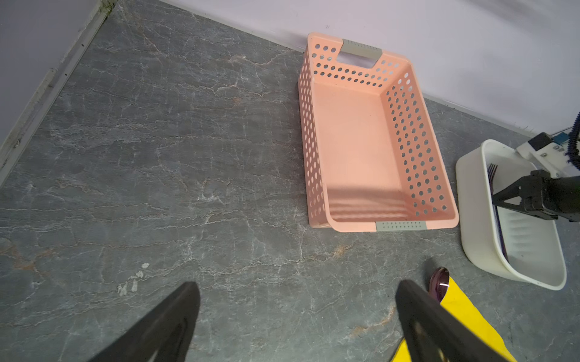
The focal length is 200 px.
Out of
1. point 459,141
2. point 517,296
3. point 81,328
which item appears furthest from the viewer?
point 459,141

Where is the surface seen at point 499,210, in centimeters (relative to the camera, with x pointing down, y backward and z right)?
(6.7, -44.2, 44.8)

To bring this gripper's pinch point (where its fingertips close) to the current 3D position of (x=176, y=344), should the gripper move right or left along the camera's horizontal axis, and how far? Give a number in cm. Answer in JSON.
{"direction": "left", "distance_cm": 4.6}

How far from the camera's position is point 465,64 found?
45.4 centimetres

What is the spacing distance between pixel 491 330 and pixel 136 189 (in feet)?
1.924

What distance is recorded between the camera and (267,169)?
32.1 cm

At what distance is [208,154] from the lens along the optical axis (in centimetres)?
30.3

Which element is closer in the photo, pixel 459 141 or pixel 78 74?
pixel 78 74

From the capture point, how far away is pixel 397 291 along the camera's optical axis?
0.313 feet

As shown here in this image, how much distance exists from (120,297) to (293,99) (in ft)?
1.174

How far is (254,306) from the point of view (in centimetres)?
25.8

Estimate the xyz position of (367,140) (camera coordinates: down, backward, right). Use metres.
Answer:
(-0.069, -0.393, 0.143)

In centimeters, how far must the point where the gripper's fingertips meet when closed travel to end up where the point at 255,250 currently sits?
19.6

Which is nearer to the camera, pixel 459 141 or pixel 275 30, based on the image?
pixel 275 30

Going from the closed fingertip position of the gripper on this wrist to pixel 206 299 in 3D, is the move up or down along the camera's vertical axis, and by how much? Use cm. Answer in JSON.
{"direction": "down", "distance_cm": 8.7}

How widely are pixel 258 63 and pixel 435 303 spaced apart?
0.410 metres

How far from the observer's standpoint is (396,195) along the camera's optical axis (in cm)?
37.3

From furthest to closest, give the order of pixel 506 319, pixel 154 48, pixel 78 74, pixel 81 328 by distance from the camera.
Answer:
pixel 506 319 > pixel 154 48 > pixel 78 74 > pixel 81 328

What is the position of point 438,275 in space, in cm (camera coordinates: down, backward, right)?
(14.6, -32.7, 23.3)

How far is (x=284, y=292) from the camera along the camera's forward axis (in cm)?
27.3

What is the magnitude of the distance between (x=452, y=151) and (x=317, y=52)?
1.219 ft

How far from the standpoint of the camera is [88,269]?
0.225m

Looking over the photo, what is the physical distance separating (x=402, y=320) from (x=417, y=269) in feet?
1.018

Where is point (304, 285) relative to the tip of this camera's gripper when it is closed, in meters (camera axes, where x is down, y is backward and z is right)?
(0.088, -0.189, 0.016)

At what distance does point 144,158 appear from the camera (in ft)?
0.906

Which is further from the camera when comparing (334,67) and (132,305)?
(334,67)

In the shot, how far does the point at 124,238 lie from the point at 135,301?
0.068 m
